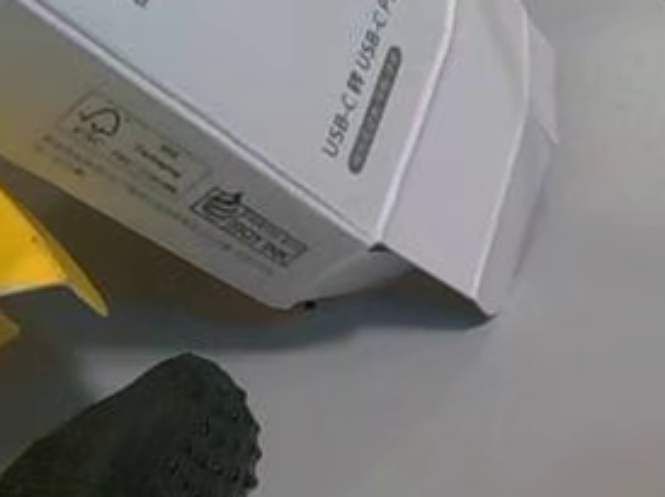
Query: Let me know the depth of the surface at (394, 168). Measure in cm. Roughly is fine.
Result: Roughly 14 cm
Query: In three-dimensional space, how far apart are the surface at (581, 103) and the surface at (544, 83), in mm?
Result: Roughly 14 mm
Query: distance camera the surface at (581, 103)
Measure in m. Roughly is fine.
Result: Roughly 0.18 m
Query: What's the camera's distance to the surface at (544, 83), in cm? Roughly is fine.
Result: Roughly 17 cm
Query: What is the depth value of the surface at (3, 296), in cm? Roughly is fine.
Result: Roughly 11 cm
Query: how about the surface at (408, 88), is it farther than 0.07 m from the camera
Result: Yes
